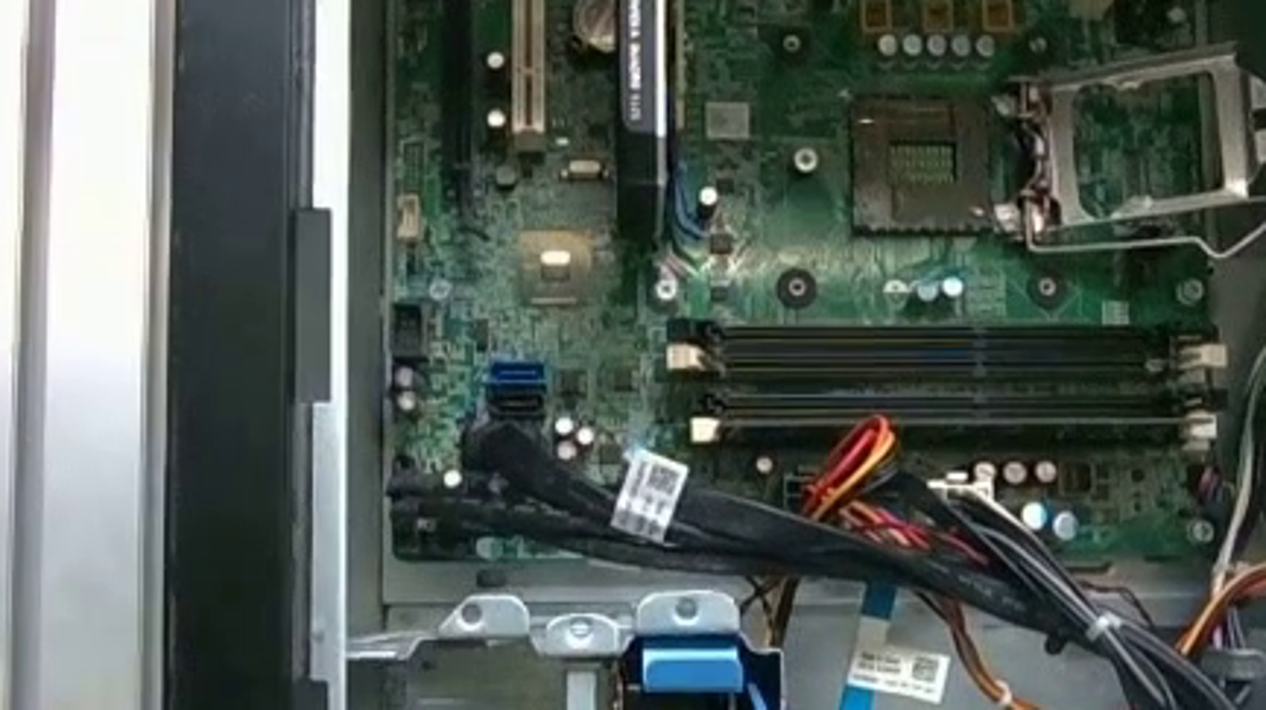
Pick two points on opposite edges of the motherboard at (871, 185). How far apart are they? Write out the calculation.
Real size ≈ 23.8 cm
Endpoints: (393, 185), (1206, 185)
Size in the image = 1206 - 393 = 813 px
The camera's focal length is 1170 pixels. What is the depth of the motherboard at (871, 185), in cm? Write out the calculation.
Distance from the camera = focal length × real size / size in the image = 1170 × 23.8 / 813 = 34.3 cm
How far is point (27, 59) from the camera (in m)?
0.36
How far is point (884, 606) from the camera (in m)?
0.29
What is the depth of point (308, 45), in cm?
19.1
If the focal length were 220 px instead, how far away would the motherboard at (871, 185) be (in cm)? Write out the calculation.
Distance from the camera = focal length × real size / size in the image = 220 × 23.8 / 813 = 6.4 cm
